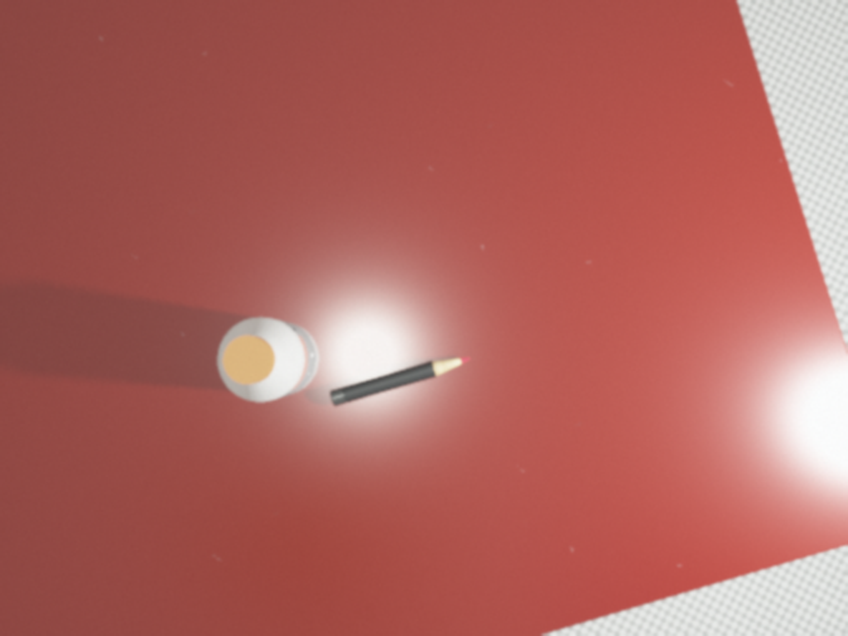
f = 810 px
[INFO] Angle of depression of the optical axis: 88 degrees
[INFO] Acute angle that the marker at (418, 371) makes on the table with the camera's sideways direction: 16 degrees
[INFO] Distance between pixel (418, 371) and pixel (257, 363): 14 centimeters
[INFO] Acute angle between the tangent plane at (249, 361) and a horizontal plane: 0 degrees
